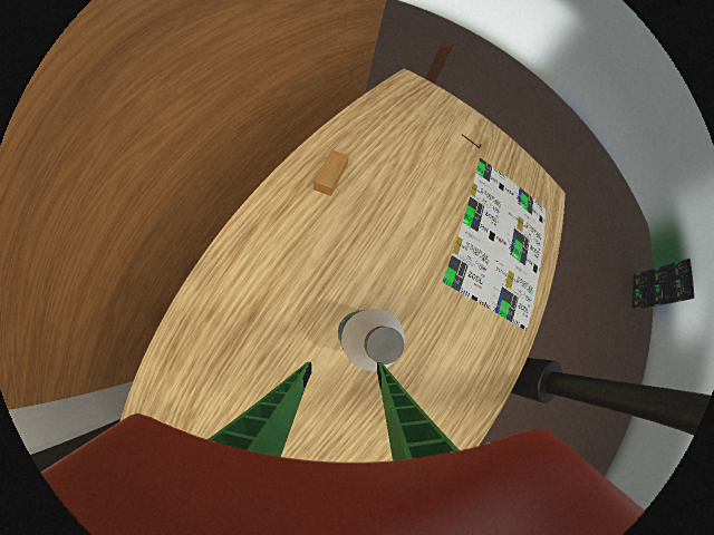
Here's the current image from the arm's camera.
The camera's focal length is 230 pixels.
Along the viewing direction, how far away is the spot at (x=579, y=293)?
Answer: 125.5 cm
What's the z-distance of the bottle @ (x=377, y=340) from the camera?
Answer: 17.4 cm
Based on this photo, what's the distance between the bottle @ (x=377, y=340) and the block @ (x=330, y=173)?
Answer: 25.5 cm
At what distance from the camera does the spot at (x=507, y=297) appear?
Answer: 35.5 cm
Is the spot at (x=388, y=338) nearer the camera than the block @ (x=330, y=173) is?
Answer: yes
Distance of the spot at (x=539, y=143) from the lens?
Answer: 154.7 cm
